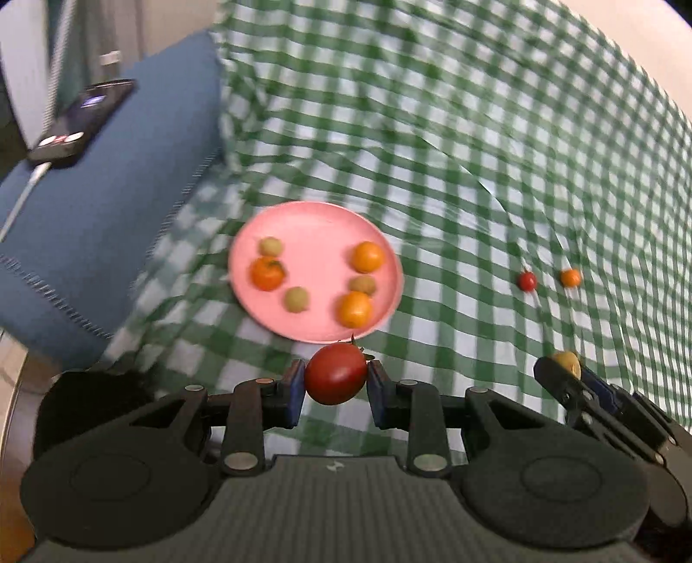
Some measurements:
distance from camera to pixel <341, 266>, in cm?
The depth is 39.2 cm.
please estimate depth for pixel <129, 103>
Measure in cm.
Approximately 26.4 cm.
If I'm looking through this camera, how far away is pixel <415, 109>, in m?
Approximately 0.531 m.
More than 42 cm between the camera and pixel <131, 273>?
no
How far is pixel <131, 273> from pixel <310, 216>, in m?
approx 0.234 m
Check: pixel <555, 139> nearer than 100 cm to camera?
yes
